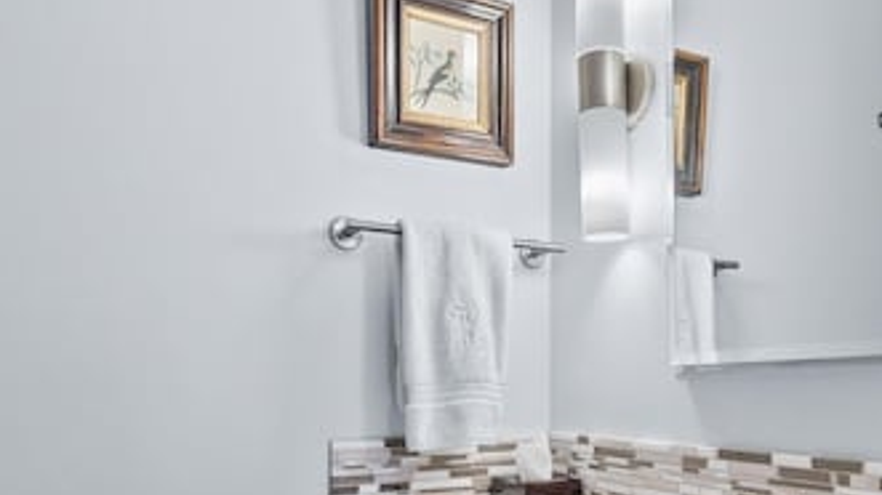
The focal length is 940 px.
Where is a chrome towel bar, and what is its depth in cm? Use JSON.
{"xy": [361, 227], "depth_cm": 145.0}
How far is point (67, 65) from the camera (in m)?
1.315
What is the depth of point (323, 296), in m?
1.500
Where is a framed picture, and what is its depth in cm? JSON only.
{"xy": [441, 70], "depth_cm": 157.8}
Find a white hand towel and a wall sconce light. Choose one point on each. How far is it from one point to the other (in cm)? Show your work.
White hand towel: at (451, 333), depth ≈ 149.4 cm
Wall sconce light: at (606, 86), depth ≈ 153.4 cm
Difference across the image ≈ 47.8 cm
Depth difference = 153.4 - 149.4 = 4.0 cm
Total distance = √(difference across the image² + depth difference²) = √(47.8² + 4.0²) = 48.0 cm
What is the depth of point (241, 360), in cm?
143.2
